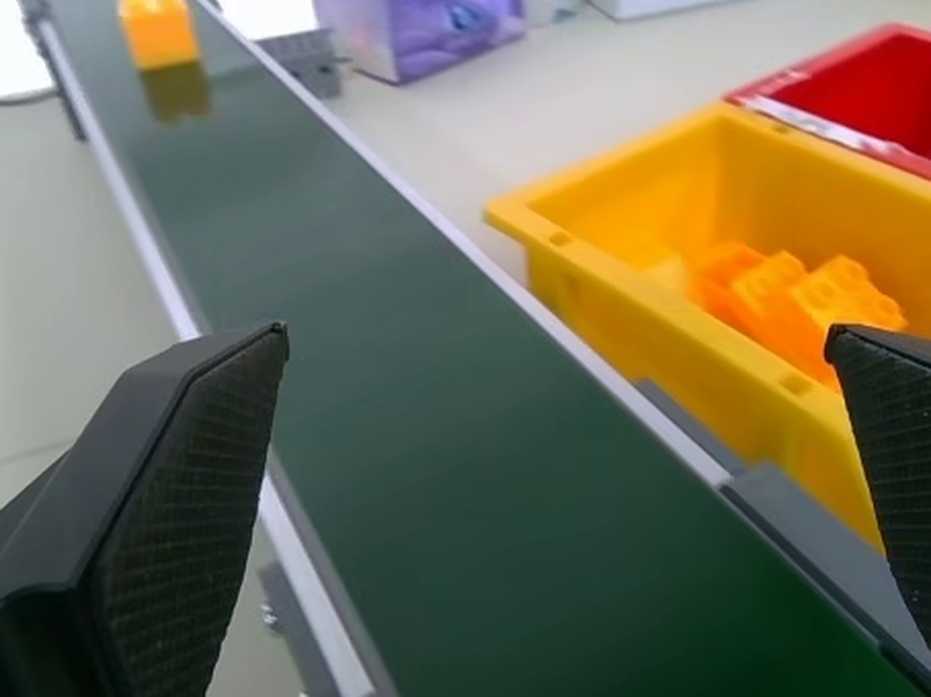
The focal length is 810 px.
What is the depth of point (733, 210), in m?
0.325
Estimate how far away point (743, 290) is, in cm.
28.5
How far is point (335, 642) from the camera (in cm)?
14.6
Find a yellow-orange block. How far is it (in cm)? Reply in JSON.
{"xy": [152, 17], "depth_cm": 41.9}
